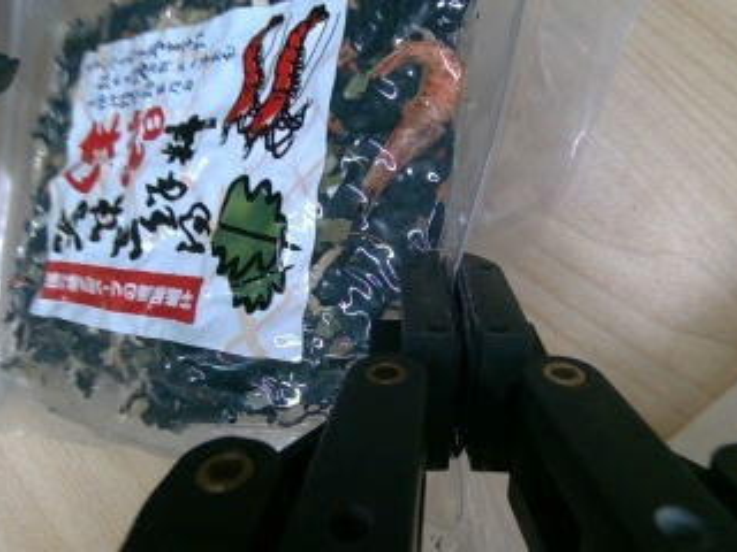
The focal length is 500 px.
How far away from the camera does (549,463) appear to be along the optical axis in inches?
2.40

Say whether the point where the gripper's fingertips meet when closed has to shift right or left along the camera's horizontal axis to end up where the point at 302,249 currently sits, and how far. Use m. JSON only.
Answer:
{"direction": "left", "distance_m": 0.036}

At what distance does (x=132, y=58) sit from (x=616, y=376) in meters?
0.199

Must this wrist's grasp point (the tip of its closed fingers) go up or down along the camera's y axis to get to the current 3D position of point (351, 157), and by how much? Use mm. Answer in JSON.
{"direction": "up", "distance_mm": 41}

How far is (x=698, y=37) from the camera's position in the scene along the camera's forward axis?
6.54 inches

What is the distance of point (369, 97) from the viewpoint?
144mm

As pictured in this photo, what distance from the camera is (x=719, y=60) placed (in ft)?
0.538

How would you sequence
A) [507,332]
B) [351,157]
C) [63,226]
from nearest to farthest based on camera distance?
1. [507,332]
2. [351,157]
3. [63,226]

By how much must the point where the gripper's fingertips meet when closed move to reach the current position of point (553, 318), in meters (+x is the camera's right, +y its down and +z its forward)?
(0.047, 0.008, 0.055)

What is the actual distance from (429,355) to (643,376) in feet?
0.381

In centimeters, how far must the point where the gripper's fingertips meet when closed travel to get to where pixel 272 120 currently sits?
8.2

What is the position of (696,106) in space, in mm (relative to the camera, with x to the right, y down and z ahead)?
(113, -58, 164)

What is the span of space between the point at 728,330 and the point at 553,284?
0.190 ft

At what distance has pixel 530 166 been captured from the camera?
0.173 metres

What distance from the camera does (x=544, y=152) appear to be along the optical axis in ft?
0.565

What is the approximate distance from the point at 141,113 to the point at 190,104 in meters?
0.021

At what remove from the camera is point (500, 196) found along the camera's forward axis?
0.174 m

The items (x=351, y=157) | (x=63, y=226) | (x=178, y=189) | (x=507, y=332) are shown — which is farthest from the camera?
(x=63, y=226)

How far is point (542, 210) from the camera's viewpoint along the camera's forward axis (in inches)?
6.74

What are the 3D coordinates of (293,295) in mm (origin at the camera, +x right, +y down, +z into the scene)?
(-22, 6, 150)

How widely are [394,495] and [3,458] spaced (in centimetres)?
21.3

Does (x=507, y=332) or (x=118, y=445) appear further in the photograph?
(x=118, y=445)

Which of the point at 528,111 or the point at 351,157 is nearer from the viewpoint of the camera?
the point at 351,157

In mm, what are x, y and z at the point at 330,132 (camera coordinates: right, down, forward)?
(-11, -42, 147)

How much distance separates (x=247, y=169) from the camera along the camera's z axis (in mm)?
155

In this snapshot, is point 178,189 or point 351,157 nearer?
point 351,157

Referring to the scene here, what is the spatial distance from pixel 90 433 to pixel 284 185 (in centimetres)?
12.5
